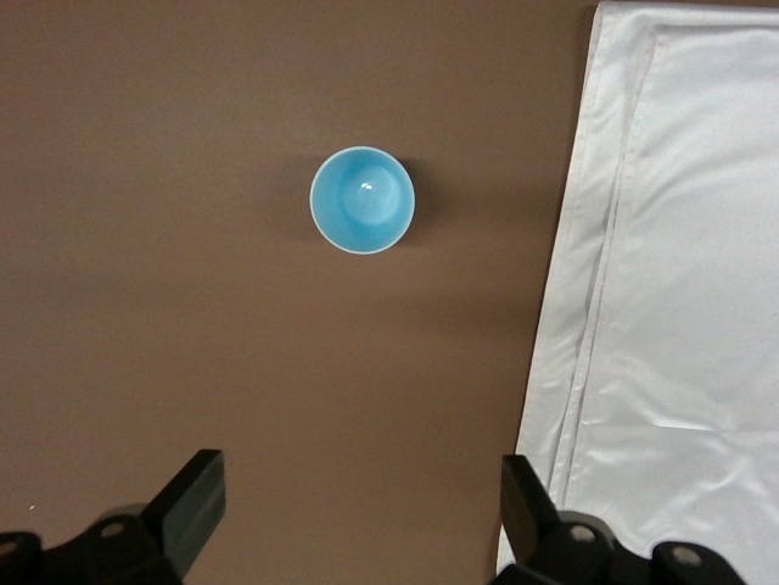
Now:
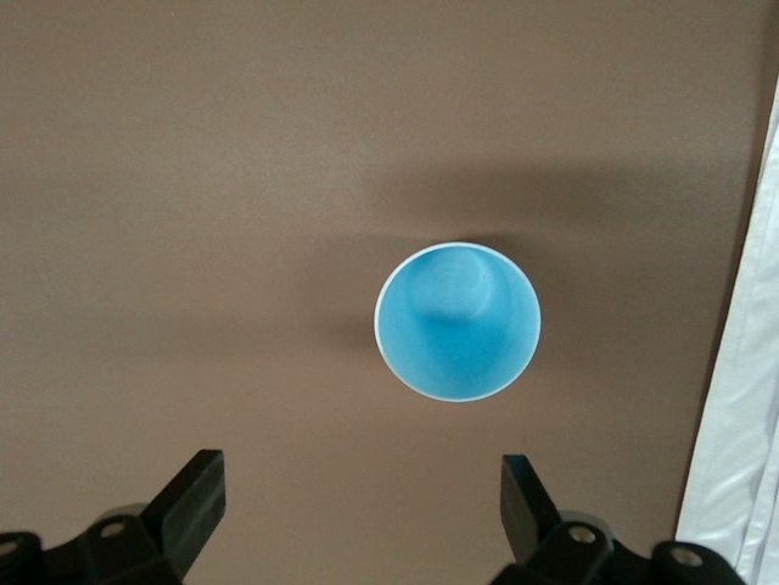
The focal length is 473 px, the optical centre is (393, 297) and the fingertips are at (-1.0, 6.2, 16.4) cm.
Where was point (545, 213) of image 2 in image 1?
[435, 144]
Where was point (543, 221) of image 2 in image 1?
[434, 149]
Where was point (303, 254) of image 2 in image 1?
[267, 168]
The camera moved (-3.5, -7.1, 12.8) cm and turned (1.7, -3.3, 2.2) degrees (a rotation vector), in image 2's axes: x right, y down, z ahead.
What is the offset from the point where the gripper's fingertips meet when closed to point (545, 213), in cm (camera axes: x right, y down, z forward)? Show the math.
Same point in image 1: (435, 144)
Lens distortion: small
With the camera's turn undone = (435, 144) rotated by (-1.7, 3.3, -2.2) degrees = (456, 156)
Shift in x = 456 − 545 = -89 px
Pixels from centre = 456 − 393 = 63 px
Depth = (focal length × move right − pixels from centre × move ahead) / shift = (473 × (-3.5) − 63 × 12.8) / (-89) = (-1655.5 − 806.4) / (-89) = -2461.9 / (-89) = 27.7 cm
Right of the camera = (x − centre x) × depth / focal length = (545 − 393) × 27.7 / 473 = 8.9 cm
Down from the camera = (y − centre y) × depth / focal length = (213 − 297) × 27.7 / 473 = -4.9 cm
From the fingertips = (right, down, depth) − fingertips = (8.9, -4.9, 27.7) − (-1.0, 6.2, 16.4) = (9.9, -11.1, 11.3) cm
Would closing now pinch that exact spot? no
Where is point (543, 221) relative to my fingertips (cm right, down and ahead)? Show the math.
Same point in image 1: (434, 149)
Lens distortion: small
With the camera's turn undone = (434, 149) rotated by (-1.7, 3.3, -2.2) degrees = (456, 161)
Shift in x = 456 − 543 = -87 px
Pixels from centre = 456 − 393 = 63 px
Depth = (focal length × move right − pixels from centre × move ahead) / shift = (473 × (-3.5) − 63 × 12.8) / (-87) = (-1655.5 − 806.4) / (-87) = -2461.9 / (-87) = 28.3 cm
Right of the camera = (x − centre x) × depth / focal length = (543 − 393) × 28.3 / 473 = 9.0 cm
Down from the camera = (y − centre y) × depth / focal length = (221 − 297) × 28.3 / 473 = -4.5 cm
From the fingertips = (right, down, depth) − fingertips = (9.0, -4.5, 28.3) − (-1.0, 6.2, 16.4) = (10.0, -10.7, 11.9) cm
Would closing now pinch that exact spot? no
